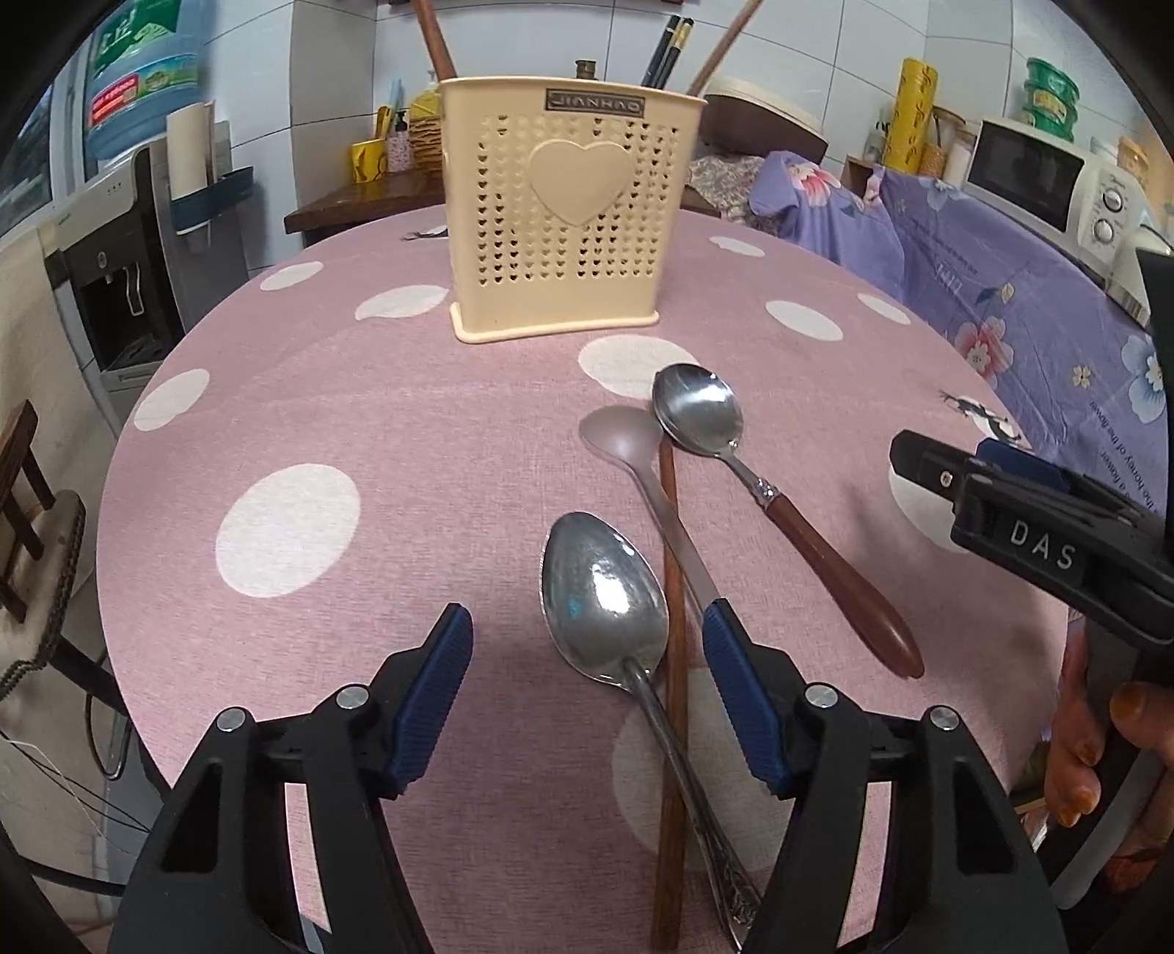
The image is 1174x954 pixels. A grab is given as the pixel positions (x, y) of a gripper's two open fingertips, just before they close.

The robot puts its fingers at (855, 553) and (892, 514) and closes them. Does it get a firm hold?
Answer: No

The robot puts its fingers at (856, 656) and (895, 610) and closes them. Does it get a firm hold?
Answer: Yes

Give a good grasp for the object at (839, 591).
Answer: [[806, 605], [862, 558]]

